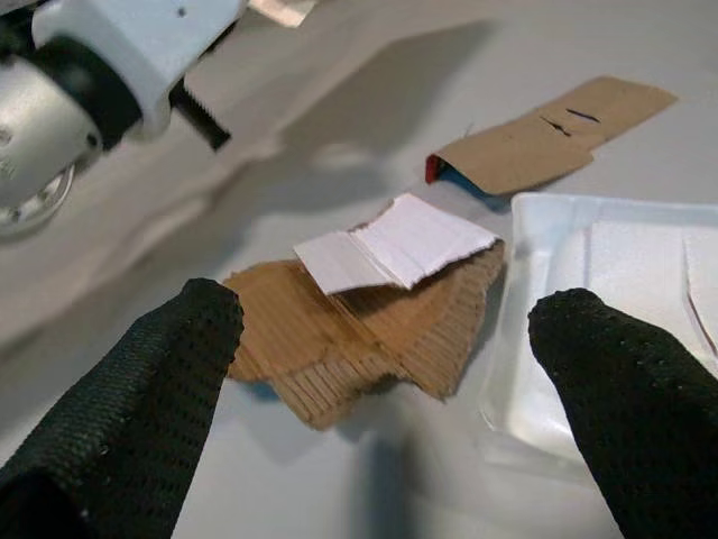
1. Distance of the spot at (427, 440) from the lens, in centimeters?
14.5 cm.
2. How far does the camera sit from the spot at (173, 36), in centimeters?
16.8 cm.
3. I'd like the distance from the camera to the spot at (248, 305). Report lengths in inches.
7.4 in.
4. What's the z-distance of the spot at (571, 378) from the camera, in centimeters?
8.3 cm.
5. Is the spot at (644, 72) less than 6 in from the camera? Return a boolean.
False
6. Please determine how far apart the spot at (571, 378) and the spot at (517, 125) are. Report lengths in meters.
0.209 m.
